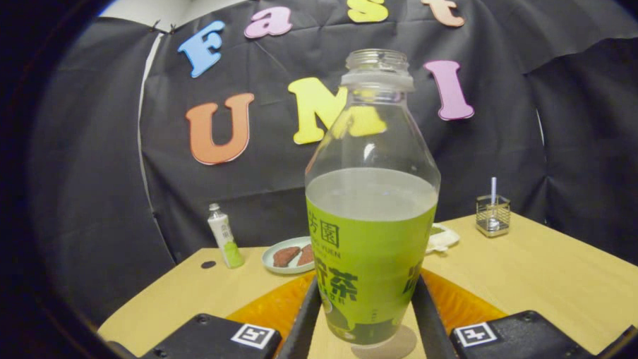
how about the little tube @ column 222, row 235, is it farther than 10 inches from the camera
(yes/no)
yes
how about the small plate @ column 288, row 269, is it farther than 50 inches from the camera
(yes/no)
no
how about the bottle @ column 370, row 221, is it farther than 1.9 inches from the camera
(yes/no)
yes
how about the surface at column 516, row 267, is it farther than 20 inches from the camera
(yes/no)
no
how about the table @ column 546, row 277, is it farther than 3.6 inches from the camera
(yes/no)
yes
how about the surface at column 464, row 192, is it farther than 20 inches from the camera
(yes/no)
yes
